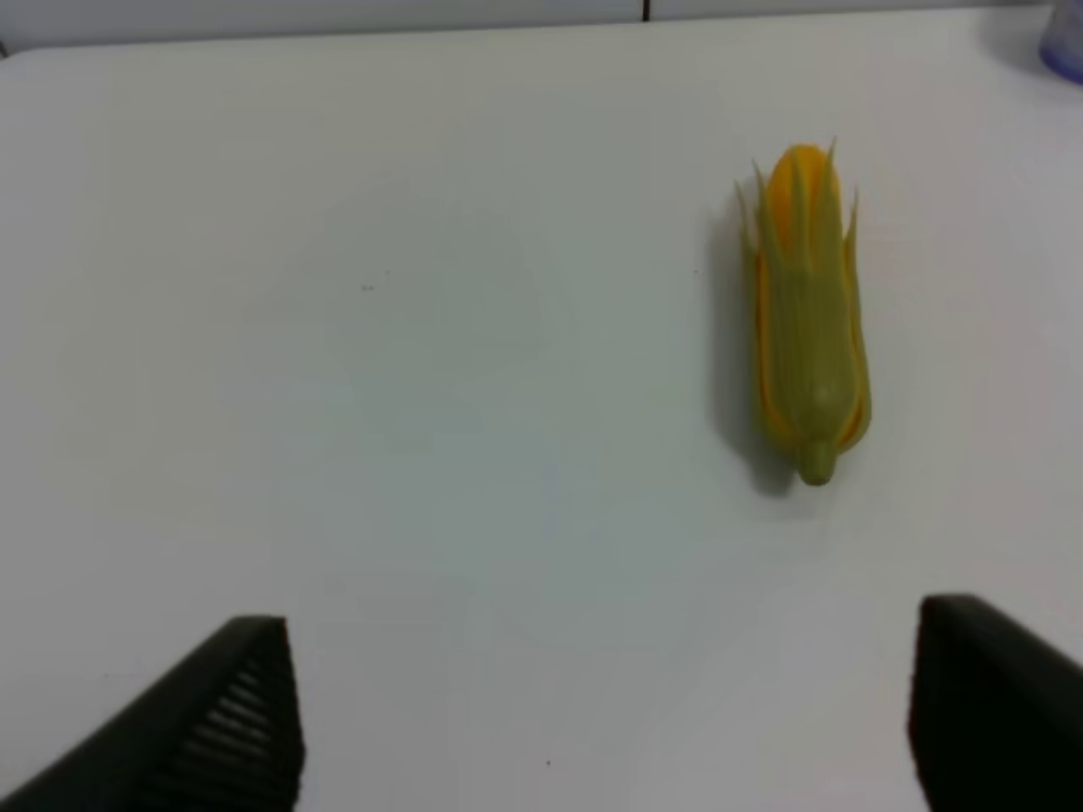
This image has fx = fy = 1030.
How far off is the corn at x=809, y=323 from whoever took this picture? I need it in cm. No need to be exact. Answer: 43 cm
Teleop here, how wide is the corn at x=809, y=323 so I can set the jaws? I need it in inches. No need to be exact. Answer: 2 in
